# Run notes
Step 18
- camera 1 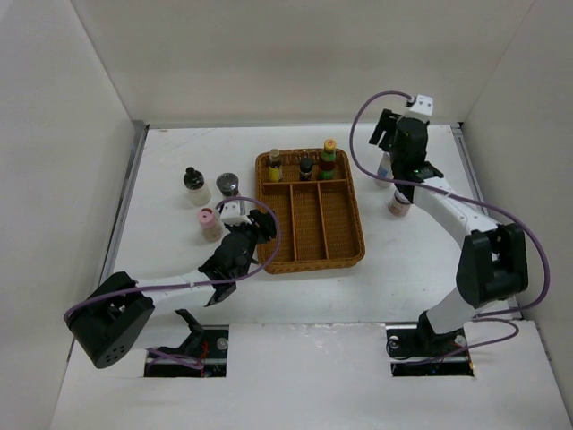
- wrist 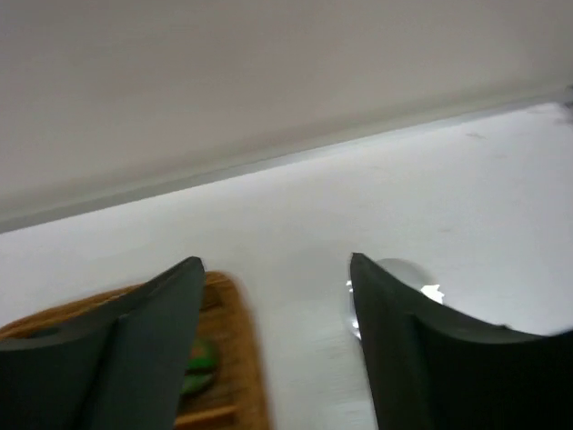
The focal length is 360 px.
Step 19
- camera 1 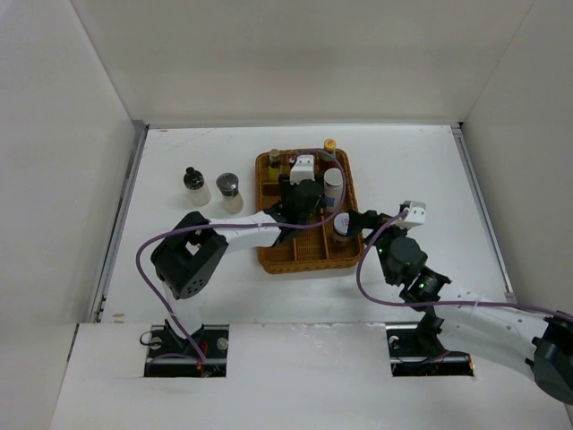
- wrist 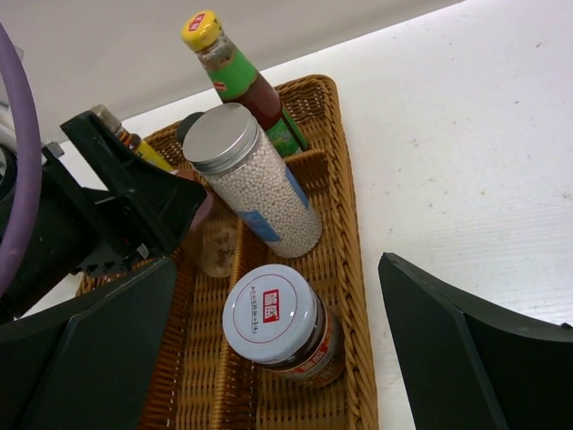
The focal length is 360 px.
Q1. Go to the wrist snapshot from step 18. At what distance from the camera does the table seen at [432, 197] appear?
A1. 41.0 centimeters

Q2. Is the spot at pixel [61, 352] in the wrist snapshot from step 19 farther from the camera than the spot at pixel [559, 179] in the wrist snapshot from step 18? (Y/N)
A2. N

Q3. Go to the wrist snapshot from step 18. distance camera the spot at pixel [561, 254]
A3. 35.2 centimeters

